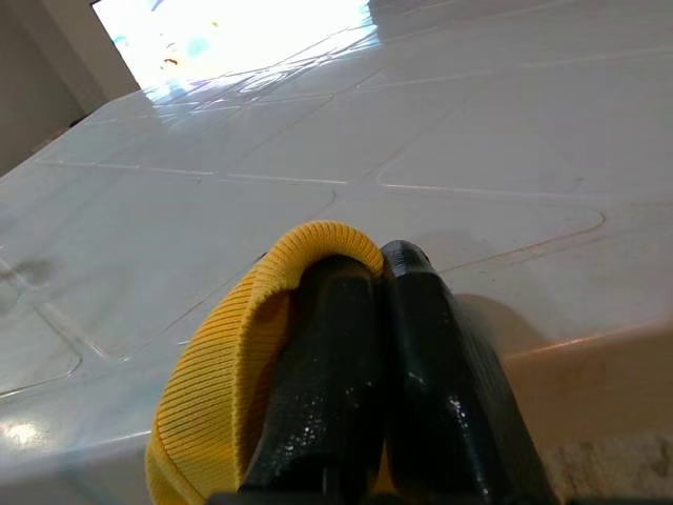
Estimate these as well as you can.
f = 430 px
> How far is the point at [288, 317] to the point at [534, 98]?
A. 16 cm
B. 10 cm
A
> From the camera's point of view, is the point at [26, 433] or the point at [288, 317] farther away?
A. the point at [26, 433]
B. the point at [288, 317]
A
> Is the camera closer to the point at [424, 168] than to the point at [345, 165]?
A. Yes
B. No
A
